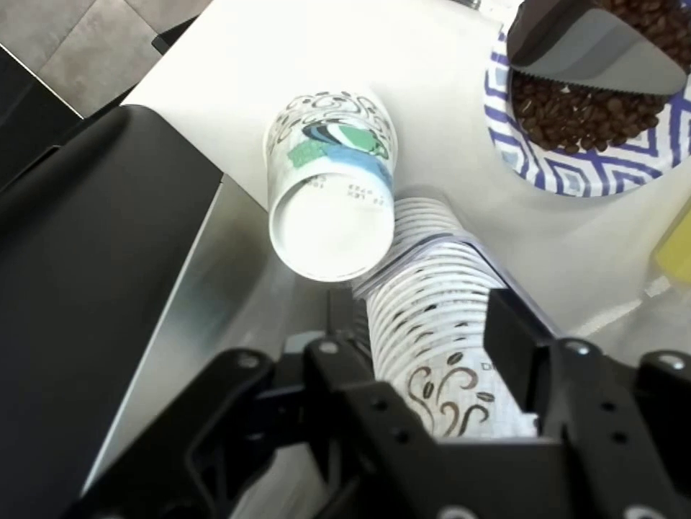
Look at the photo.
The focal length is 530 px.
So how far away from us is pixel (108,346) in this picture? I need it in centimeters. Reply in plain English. Relative to the camera, pixel (108,346) sits at a depth of 19.5 centimeters.
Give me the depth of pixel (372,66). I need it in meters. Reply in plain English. Seen from the camera, pixel (372,66) lies at a depth of 0.342 meters.
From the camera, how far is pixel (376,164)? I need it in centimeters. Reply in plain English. Pixel (376,164) is at a depth of 26.9 centimeters.
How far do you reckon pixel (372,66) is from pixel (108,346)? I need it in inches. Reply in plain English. Taking depth into account, pixel (372,66) and pixel (108,346) are 9.4 inches apart.
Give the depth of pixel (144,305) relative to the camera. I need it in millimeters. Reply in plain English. Looking through the camera, pixel (144,305) is about 225 millimeters away.
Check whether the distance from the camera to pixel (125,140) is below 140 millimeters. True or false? False.
